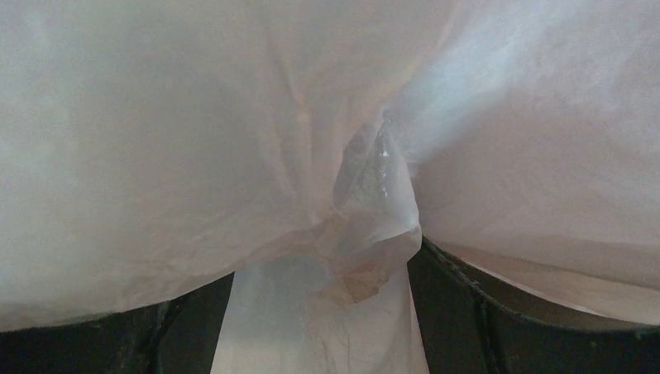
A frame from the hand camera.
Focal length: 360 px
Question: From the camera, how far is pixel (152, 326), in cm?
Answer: 7.8 cm

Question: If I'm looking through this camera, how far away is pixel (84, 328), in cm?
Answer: 5.7 cm

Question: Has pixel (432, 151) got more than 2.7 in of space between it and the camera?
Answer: yes

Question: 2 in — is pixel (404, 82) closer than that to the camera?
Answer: no

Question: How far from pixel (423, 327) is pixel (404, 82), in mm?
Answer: 92 mm

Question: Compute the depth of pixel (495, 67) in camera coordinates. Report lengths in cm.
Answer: 14.2 cm

